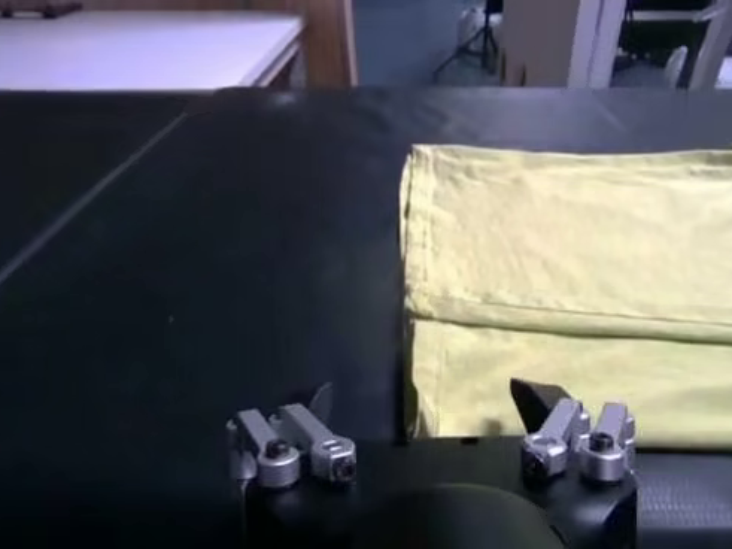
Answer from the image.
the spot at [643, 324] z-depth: 0.29 meters.
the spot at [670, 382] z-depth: 0.26 meters.
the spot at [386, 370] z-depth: 0.29 meters.
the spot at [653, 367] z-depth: 0.27 meters.
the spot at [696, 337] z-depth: 0.28 meters.
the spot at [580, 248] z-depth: 0.35 meters.
